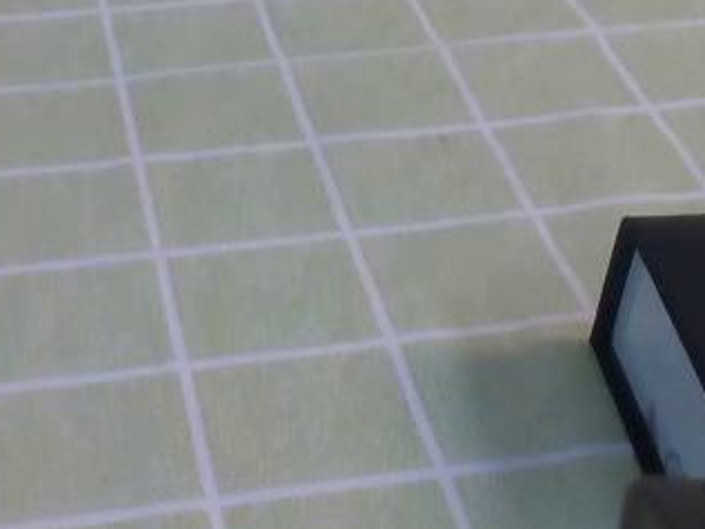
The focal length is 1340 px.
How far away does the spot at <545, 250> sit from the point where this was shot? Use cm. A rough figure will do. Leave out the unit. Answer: 35
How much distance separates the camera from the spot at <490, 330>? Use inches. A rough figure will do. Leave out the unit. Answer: 13
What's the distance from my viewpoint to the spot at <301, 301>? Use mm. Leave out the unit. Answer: 328
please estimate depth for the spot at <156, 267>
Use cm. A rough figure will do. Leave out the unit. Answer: 33
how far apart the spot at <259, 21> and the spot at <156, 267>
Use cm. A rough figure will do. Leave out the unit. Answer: 12
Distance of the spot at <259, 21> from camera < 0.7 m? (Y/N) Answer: Y.
